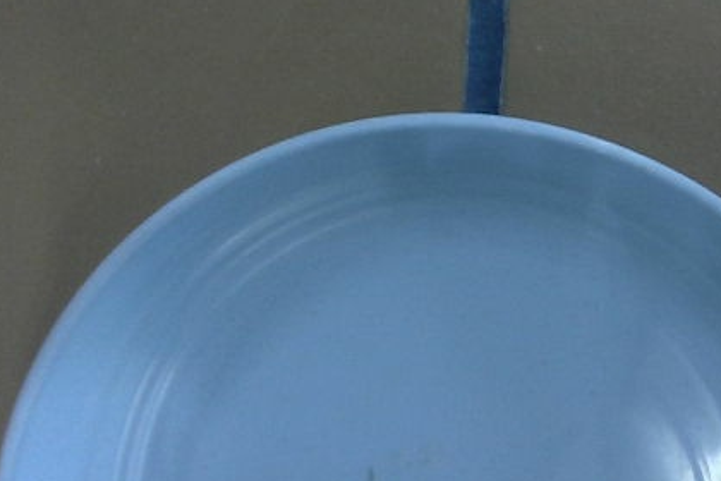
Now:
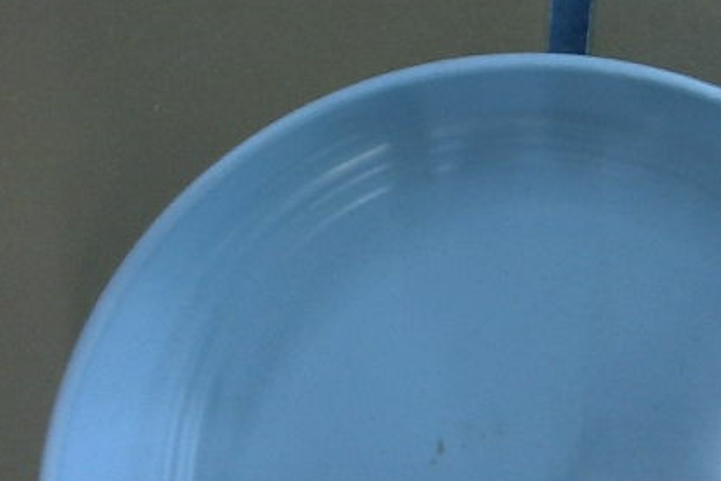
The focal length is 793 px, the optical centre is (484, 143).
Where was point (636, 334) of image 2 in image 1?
[549, 365]
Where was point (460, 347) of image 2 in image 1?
[387, 381]
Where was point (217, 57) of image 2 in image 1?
[154, 112]
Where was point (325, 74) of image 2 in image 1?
[256, 127]
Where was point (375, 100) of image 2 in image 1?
[296, 156]
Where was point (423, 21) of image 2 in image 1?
[347, 76]
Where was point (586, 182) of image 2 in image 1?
[500, 225]
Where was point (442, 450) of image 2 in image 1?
[371, 479]
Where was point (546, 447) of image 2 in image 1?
[468, 473]
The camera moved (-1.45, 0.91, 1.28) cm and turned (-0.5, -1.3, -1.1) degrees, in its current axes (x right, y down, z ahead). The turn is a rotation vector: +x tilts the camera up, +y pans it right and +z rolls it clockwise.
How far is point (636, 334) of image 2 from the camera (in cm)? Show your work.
In image 1: (549, 365)
Lens distortion: small
Without the rotation = (549, 365) rotated by (0.5, 1.3, 1.1) degrees = (563, 359)
Shift in x = 563 − 636 = -73 px
Pixels from centre = 563 − 484 = 79 px
Depth = (focal length × move right − pixels from centre × move ahead) / shift = (793 × (-1.45) − 79 × 1.28) / (-73) = (-1149.85 − 101.12) / (-73) = -1250.97 / (-73) = 17.1 cm
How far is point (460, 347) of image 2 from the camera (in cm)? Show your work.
In image 1: (387, 381)
Lens distortion: small
Without the rotation = (387, 381) rotated by (0.5, 1.3, 1.1) degrees = (401, 371)
Shift in x = 401 − 460 = -59 px
Pixels from centre = 401 − 484 = -83 px
Depth = (focal length × move right − pixels from centre × move ahead) / shift = (793 × (-1.45) − (-83) × 1.28) / (-59) = (-1149.85 − (-106.24)) / (-59) = -1043.61 / (-59) = 17.7 cm
